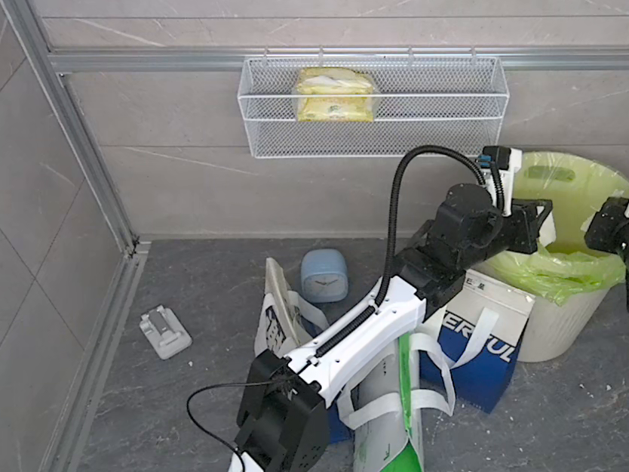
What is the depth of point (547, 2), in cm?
88.0
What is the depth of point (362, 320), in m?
0.621
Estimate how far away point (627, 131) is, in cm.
106.0
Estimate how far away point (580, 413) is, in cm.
96.4
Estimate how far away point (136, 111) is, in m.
1.026
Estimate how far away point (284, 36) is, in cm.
91.9
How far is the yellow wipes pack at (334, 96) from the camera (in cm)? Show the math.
Opposite edges: (297, 96), (372, 96)
Physical size ≈ 12.1 cm
Size in the image = 372 - 297 = 75 px
Focal length ≈ 550 px
Distance = focal length × physical size / size in the image = 550 × 12.1 / 75 = 88.7 cm
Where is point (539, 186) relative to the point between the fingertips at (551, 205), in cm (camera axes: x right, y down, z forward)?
3.5, -5.5, 16.2
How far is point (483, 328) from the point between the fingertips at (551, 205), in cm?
20.7
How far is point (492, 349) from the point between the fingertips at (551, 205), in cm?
23.4
